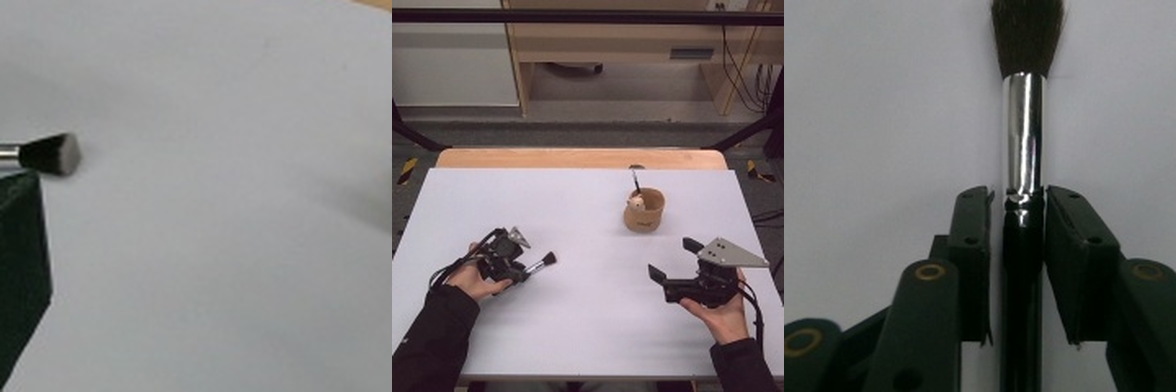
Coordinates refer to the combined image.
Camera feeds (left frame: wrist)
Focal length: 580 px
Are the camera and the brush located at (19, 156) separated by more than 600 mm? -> no
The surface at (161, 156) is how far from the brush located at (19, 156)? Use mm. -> approximately 78 mm
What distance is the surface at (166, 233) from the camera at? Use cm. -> approximately 28.6 cm
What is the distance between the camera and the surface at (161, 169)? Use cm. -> approximately 32.3 cm
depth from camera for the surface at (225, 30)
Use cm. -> approximately 43.6 cm
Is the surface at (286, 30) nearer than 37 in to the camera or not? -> yes
